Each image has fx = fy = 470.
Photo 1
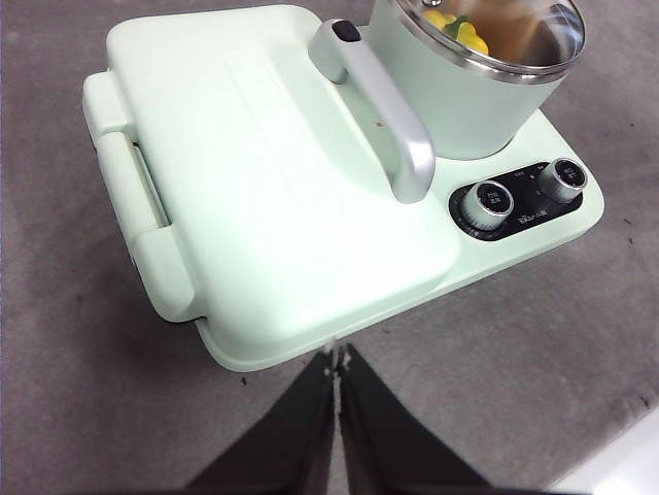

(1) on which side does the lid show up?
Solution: right
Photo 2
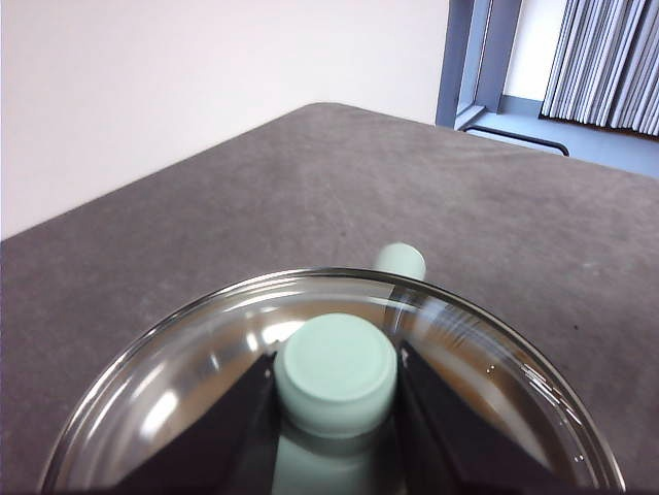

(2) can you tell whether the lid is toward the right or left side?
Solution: left
